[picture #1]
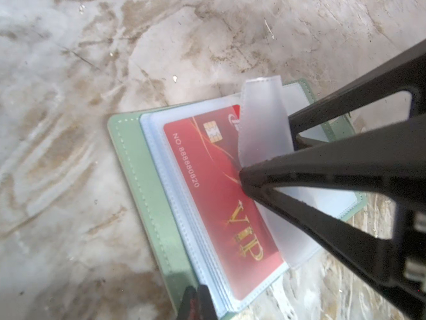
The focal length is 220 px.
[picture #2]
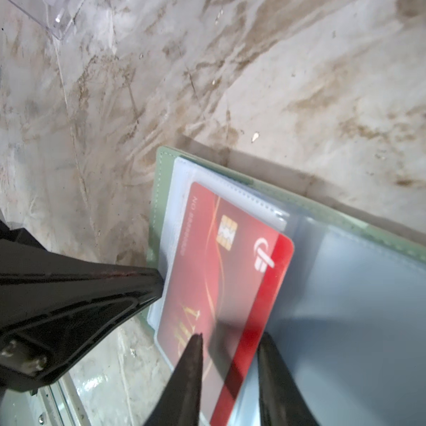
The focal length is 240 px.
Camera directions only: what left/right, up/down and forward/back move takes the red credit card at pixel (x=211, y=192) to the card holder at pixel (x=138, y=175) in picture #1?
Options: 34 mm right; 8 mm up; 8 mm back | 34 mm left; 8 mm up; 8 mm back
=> 34 mm left; 8 mm up; 8 mm back
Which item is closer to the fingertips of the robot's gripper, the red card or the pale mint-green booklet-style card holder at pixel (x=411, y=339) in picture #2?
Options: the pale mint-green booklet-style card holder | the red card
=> the red card
